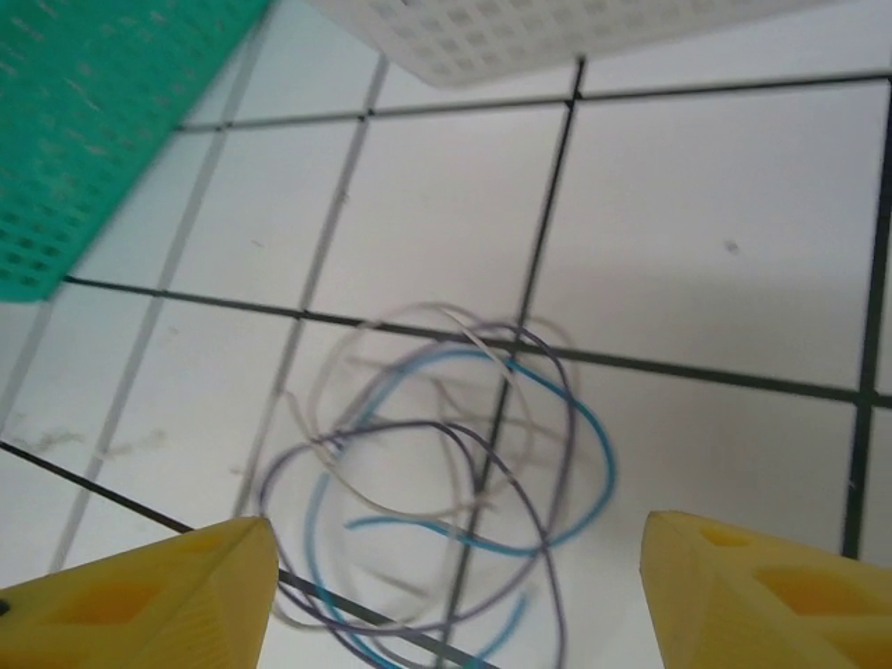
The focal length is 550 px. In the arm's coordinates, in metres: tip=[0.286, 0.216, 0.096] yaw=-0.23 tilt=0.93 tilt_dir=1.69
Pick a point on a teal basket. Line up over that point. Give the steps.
Teal basket: at (101, 75)
Where the gripper would land: (577, 551)
Gap right in the picture ≈ -0.195 m
Gap up in the picture ≈ 0.223 m
Picture right, in the arm's axes = (cos(yaw), sin(yaw)) = (cos(-0.23), sin(-0.23)) = (0.974, -0.228)
Picture up, in the arm's axes = (-sin(yaw), cos(yaw)) = (0.228, 0.974)
Move = gap right * picture right + gap up * picture up = -0.195 * (0.974, -0.228) + 0.223 * (0.228, 0.974) = (-0.139, 0.262) m
Goal = tip + move = (0.286, 0.216) + (-0.139, 0.262) = (0.147, 0.478) m
Length of the move = sqrt((-0.139)^2 + 0.262^2) = 0.297 m
Lined up already (within 0.02 m)? 0.297 >= 0.02, so no
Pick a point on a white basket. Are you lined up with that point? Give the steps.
White basket: at (453, 42)
Where the gripper would land: (577, 551)
Gap right in the picture ≈ -0.014 m
Gap up in the picture ≈ 0.170 m
Picture right, in the arm's axes = (cos(yaw), sin(yaw)) = (cos(-0.23), sin(-0.23)) = (0.974, -0.228)
Picture up, in the arm's axes = (-sin(yaw), cos(yaw)) = (0.228, 0.974)
Move = gap right * picture right + gap up * picture up = -0.014 * (0.974, -0.228) + 0.170 * (0.228, 0.974) = (0.025, 0.169) m
Goal = tip + move = (0.286, 0.216) + (0.025, 0.169) = (0.311, 0.385) m
Length of the move = sqrt(0.025^2 + 0.169^2) = 0.171 m
Lined up (within 0.02 m)? 0.171 >= 0.02, so no
